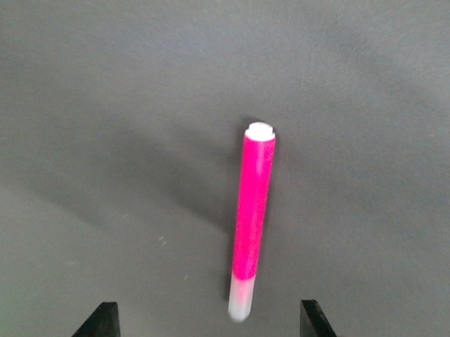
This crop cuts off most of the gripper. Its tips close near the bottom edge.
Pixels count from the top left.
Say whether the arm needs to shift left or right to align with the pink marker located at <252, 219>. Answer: Right
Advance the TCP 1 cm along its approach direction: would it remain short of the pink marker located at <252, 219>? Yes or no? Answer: Yes
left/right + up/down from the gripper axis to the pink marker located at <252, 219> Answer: Right: 2.2 cm and up: 4.9 cm
